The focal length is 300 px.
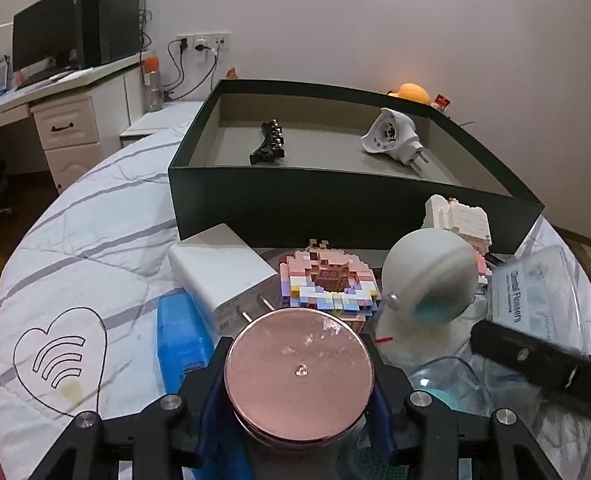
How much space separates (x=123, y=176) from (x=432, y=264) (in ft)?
0.821

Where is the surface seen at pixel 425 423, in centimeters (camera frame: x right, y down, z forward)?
(3.4, 4.7, 6.1)

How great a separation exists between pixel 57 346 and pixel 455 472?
0.172m

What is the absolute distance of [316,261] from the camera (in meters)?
0.154

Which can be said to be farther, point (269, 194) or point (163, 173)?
point (163, 173)

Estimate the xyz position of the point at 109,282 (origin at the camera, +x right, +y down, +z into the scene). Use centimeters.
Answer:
(-10.7, 2.2, 14.7)

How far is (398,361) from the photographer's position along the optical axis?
12.3 centimetres

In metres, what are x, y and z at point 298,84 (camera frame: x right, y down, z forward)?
(0.004, -0.188, 0.327)

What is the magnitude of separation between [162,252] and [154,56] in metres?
1.370

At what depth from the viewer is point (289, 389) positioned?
77 mm

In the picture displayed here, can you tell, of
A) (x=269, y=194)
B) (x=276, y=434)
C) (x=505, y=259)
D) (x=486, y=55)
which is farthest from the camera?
(x=486, y=55)

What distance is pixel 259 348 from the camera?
86 millimetres

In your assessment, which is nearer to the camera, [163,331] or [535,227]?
[163,331]

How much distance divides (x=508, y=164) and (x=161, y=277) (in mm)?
1942

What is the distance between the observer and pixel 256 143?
0.980 feet

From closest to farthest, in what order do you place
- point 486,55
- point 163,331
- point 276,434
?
point 276,434
point 163,331
point 486,55

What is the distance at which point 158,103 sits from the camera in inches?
45.82

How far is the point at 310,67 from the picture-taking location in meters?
1.192

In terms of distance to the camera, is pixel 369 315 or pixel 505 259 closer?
pixel 369 315

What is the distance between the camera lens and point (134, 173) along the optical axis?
236 mm

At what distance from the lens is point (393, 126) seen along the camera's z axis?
28.7 centimetres

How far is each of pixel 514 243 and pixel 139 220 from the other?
30.0 cm

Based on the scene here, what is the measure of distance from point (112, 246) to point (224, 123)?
0.723 ft
